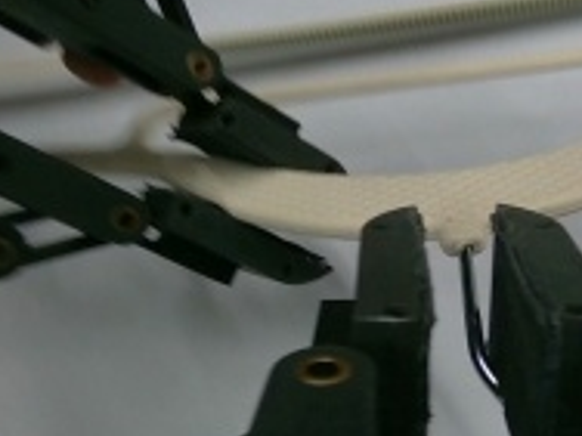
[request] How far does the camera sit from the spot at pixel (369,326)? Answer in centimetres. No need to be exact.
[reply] Estimated at 7 cm.
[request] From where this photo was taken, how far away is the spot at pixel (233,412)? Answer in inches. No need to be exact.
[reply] Its depth is about 7 in.
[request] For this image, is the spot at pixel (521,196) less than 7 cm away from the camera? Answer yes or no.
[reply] no
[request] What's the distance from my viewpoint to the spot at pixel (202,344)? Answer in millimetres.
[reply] It's 180 mm away.
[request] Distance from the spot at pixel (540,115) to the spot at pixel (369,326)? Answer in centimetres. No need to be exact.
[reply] I get 14 cm.
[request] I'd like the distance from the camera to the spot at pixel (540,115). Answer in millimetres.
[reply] About 193 mm from the camera.
